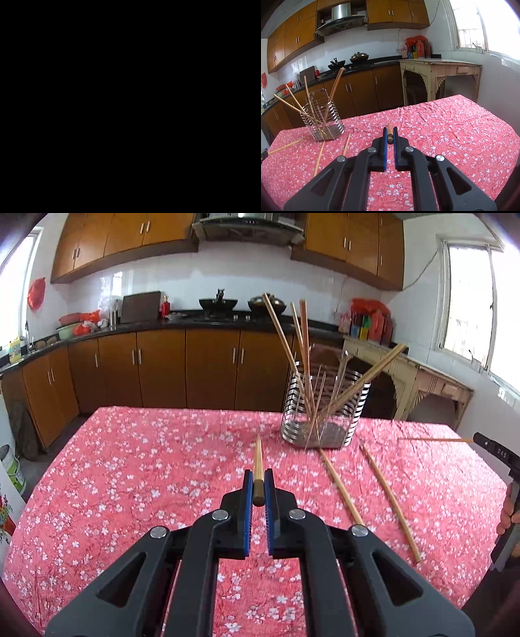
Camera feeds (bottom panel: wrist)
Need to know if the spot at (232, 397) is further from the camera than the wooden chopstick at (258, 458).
yes
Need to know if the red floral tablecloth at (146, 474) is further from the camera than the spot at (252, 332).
no
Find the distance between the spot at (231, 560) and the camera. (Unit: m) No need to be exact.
0.16 m
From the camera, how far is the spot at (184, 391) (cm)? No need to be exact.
137 cm
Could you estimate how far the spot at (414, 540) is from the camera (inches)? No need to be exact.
7 in
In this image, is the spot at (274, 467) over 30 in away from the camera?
no
